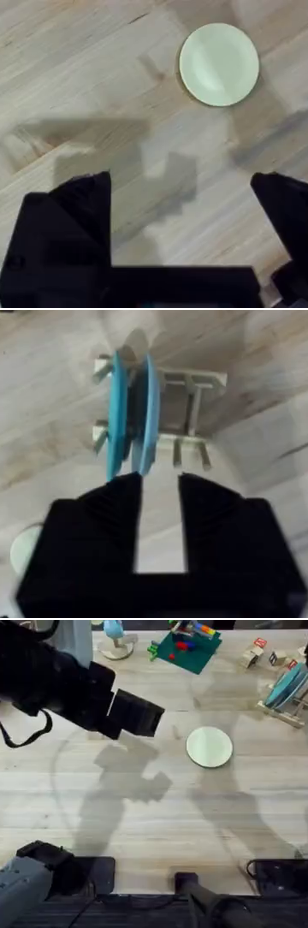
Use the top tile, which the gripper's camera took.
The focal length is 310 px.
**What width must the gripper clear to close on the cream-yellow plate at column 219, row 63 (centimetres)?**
approximately 11.6 cm

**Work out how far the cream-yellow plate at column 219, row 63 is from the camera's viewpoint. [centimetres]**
approximately 43.4 cm

